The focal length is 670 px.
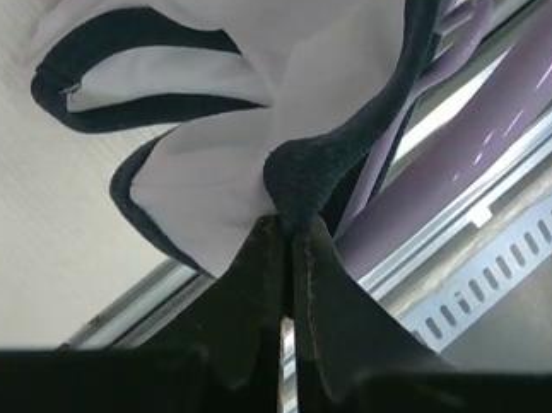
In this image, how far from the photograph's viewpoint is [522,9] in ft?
1.14

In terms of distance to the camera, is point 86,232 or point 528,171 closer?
point 86,232

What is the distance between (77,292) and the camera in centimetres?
32.3

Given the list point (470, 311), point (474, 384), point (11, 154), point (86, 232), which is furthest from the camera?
point (470, 311)

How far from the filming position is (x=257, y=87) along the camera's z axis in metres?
0.29

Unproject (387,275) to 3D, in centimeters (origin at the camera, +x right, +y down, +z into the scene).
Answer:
(6.2, 3.8, 37.5)

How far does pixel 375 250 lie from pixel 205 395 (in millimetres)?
105

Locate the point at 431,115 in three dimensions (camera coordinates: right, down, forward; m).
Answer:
(0.082, -0.049, 0.350)

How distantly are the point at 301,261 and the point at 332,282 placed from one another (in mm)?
11

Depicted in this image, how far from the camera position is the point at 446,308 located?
39.5 centimetres

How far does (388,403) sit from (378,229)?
0.355ft

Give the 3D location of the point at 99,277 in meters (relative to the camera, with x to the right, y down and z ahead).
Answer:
(-0.084, 0.033, 0.324)

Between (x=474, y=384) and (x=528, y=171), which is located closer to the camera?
(x=474, y=384)

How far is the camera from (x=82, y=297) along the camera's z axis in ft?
1.06

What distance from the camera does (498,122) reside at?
126 mm

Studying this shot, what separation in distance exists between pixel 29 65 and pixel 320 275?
0.711 feet

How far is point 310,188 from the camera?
0.454 ft

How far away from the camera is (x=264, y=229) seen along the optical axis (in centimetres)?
13.3

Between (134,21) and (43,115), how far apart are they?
58 millimetres

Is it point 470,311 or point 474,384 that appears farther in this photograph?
point 470,311

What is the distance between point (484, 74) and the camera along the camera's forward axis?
35.2cm

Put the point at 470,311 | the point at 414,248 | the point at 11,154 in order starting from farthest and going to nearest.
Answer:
the point at 470,311 > the point at 414,248 > the point at 11,154
